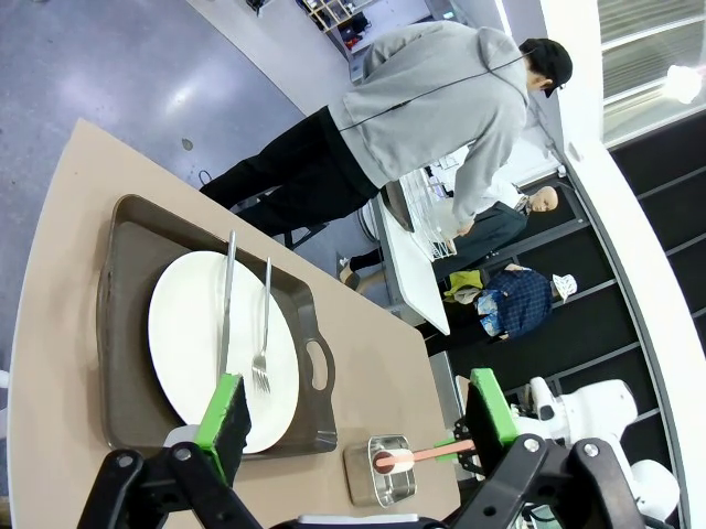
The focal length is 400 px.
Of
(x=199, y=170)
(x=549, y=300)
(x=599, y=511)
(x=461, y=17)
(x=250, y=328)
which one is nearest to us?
(x=599, y=511)

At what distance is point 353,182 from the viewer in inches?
46.43

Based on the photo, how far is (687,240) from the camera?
328.4 centimetres

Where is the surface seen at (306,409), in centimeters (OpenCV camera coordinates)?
(-7.1, 21.2, 58.3)

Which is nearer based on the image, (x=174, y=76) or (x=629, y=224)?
(x=174, y=76)

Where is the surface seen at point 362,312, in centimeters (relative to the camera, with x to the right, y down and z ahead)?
(2.3, 9.7, 92.3)

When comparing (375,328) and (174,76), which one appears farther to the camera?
(174,76)

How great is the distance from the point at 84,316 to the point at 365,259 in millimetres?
2865

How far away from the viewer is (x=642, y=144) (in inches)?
150.02

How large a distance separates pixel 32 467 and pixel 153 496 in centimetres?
26.0

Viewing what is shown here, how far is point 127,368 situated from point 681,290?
468.5 cm

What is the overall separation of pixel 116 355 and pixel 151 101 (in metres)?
1.728

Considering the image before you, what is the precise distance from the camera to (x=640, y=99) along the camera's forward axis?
3.551 meters

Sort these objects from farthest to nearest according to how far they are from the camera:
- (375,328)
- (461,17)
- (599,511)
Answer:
1. (461,17)
2. (375,328)
3. (599,511)

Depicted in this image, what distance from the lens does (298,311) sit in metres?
0.668

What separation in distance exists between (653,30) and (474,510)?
461.4 centimetres

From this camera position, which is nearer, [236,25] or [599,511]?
[599,511]

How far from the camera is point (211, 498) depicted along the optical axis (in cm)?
7.8

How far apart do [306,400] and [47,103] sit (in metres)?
1.436

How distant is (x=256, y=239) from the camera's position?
2.112 feet

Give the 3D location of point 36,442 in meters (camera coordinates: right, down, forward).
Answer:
(-0.256, 0.140, 0.229)

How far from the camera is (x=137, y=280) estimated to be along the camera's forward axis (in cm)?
39.6

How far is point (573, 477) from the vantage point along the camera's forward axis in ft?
0.274
